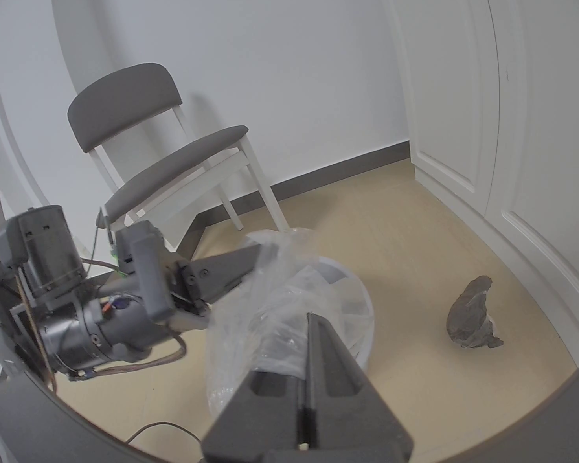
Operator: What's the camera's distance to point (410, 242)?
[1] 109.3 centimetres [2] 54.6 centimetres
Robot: [2] 54.6 centimetres
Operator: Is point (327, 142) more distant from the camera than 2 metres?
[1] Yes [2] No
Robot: [2] No
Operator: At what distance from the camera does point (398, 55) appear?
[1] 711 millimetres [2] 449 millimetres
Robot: [2] 449 millimetres
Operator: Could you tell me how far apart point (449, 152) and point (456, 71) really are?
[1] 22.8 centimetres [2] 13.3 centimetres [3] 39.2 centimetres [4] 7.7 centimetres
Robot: [1] 22.8 centimetres
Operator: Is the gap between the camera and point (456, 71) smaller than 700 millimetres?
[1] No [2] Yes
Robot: [2] Yes
